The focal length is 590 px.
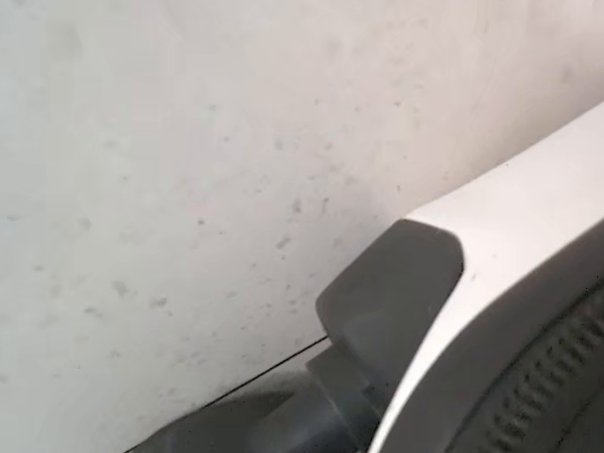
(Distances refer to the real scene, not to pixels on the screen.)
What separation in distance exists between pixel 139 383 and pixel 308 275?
0.146 feet

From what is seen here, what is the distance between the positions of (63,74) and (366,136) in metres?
0.061

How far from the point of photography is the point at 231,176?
5.47 inches

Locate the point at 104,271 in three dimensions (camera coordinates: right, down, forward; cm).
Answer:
(-3.8, 1.0, 13.7)

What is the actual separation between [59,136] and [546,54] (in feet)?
0.393

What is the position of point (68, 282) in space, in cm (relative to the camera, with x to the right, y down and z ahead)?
(-4.4, 1.1, 13.5)

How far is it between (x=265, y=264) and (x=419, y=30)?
0.063 meters

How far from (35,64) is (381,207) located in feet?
0.252

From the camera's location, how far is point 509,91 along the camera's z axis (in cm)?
16.2

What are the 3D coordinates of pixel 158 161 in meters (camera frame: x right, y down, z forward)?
(-0.026, -0.011, 0.132)

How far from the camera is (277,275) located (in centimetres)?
15.2

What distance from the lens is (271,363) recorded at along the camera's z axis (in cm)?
16.2

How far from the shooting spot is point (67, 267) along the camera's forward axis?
134 millimetres

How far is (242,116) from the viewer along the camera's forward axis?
0.135 meters

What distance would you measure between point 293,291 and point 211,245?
0.95 inches

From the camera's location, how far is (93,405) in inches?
5.82

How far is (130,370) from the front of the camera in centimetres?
14.8

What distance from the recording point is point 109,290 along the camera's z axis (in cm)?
13.9
